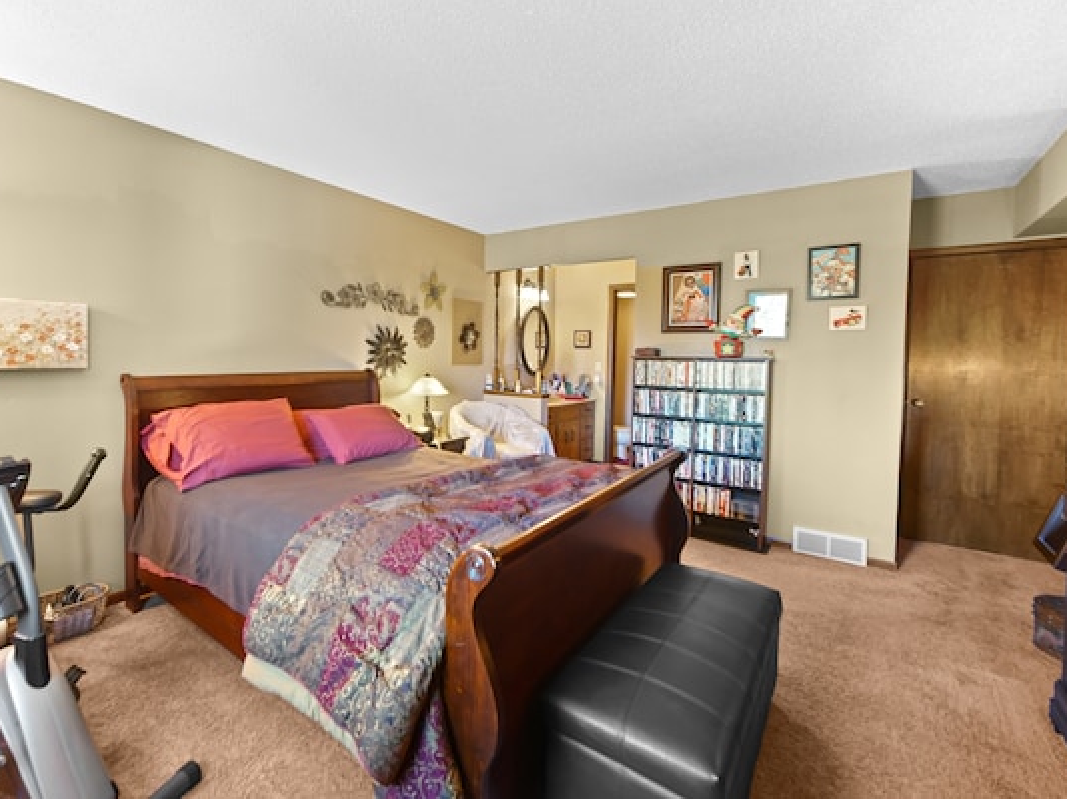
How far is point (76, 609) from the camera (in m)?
2.461
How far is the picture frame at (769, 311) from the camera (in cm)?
371.3
